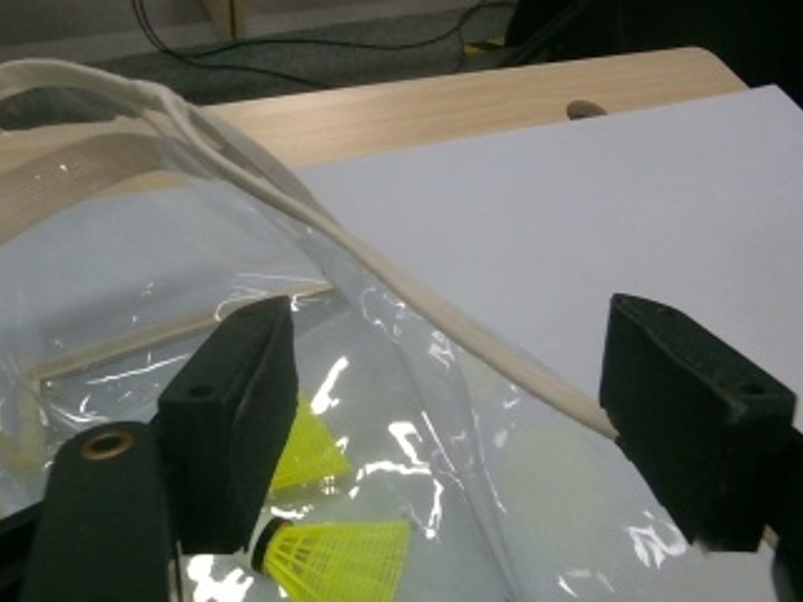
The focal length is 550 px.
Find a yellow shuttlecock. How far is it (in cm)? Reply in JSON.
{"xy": [335, 560], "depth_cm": 26.5}
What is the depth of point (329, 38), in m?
1.629
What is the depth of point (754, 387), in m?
0.070
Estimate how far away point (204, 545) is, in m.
0.072
